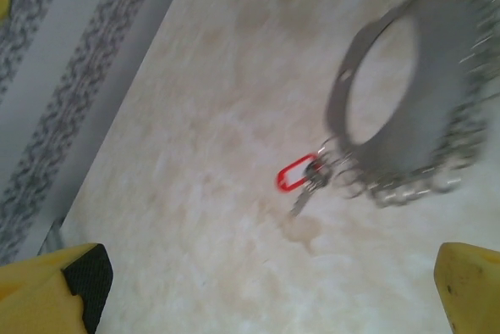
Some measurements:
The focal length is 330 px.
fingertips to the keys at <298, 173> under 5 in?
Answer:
No.
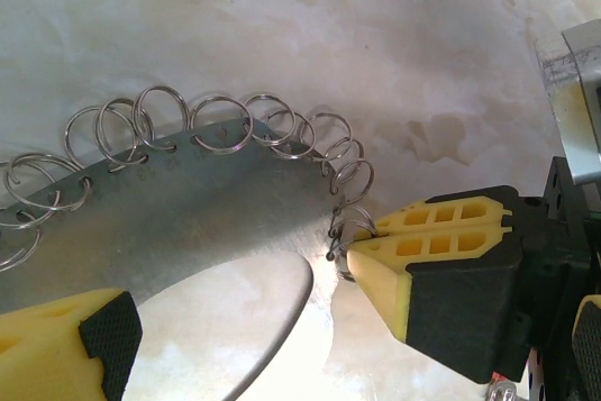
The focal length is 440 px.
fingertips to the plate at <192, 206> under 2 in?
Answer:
No.
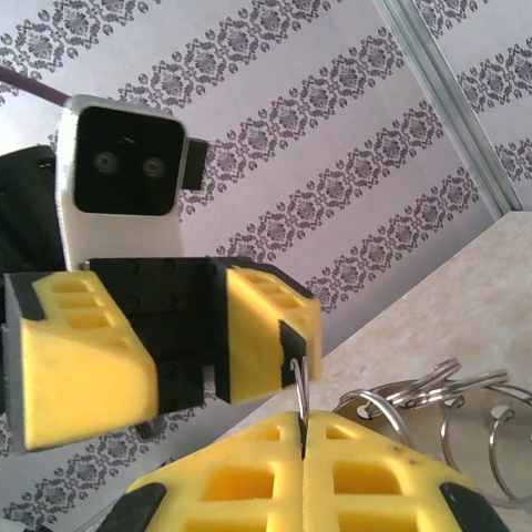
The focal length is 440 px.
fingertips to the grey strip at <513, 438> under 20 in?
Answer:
Yes.
